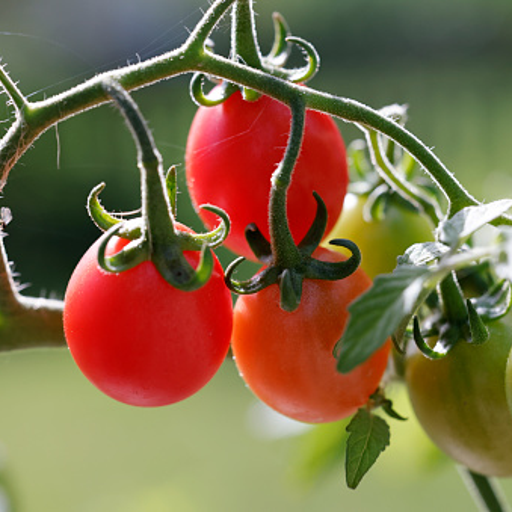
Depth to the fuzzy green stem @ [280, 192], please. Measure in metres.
It's 0.236m away.
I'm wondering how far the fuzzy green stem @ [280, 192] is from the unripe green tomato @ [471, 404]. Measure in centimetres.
Estimated: 5.6cm.
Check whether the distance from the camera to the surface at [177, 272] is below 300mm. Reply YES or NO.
YES
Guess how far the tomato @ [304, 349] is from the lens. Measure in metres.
The camera is 0.251m from the tomato @ [304, 349].
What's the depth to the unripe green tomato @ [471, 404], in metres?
Depth: 0.257m.
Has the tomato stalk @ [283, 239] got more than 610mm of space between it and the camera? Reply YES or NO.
NO
